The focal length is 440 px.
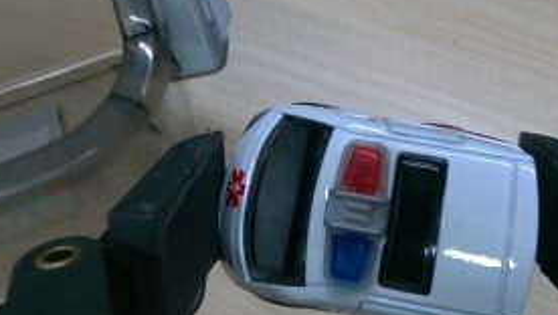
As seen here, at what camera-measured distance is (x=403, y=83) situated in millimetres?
257

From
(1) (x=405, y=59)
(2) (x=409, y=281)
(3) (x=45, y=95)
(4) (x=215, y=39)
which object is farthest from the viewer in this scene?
(3) (x=45, y=95)

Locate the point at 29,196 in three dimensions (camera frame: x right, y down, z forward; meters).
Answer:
(-0.064, 0.010, 0.123)

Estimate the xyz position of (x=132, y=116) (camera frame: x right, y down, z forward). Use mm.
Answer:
(-39, -11, 122)

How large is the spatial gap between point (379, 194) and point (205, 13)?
11.2cm

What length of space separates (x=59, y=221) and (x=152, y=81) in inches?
6.38

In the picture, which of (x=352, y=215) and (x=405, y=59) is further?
(x=405, y=59)

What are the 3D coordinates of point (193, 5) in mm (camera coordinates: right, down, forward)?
(-31, -57, 164)

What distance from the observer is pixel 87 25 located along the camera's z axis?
0.995 ft

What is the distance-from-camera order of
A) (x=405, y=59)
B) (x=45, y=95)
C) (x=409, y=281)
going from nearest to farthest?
(x=409, y=281)
(x=405, y=59)
(x=45, y=95)

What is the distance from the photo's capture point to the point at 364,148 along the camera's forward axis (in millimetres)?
75

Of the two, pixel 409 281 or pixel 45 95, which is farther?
pixel 45 95

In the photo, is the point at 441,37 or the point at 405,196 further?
the point at 441,37

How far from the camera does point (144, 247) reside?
2.68 inches

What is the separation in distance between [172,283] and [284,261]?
0.73 inches

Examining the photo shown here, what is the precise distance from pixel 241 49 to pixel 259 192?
0.21 metres

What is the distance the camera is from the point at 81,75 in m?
0.29

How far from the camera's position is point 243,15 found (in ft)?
0.95

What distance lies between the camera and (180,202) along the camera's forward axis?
7.3 cm

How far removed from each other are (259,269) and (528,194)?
0.156ft

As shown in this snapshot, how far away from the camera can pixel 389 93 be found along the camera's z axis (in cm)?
25.5

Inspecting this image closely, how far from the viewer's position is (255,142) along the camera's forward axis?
83 mm
